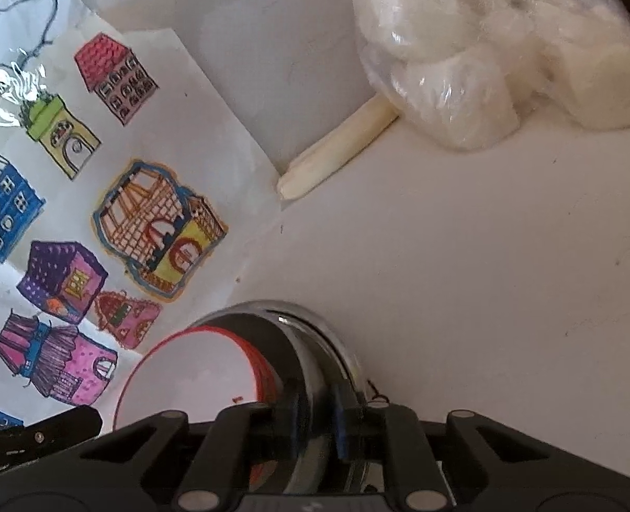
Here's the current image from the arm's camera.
Input: Can you tell me whether point (508, 270) or point (360, 76) is closer to the camera?
Output: Point (508, 270).
Input: Let me know the depth of the white table @ (518, 266).
Output: About 19.4 centimetres.
Input: How far is the pale stick @ (340, 146) from me, looking through this camera?
Output: About 30.2 centimetres.
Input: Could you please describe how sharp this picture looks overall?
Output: The picture is a little soft and grainy, but the main things can still be made out.
Input: Roughly how far is the pale stick @ (340, 146) from the white table @ (518, 266) in the actual scene?
Output: About 16.9 centimetres.
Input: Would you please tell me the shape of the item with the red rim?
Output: Round
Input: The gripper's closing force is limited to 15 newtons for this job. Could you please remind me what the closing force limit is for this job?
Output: 15 newtons
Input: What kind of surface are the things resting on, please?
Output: A plain, whitish flat surface
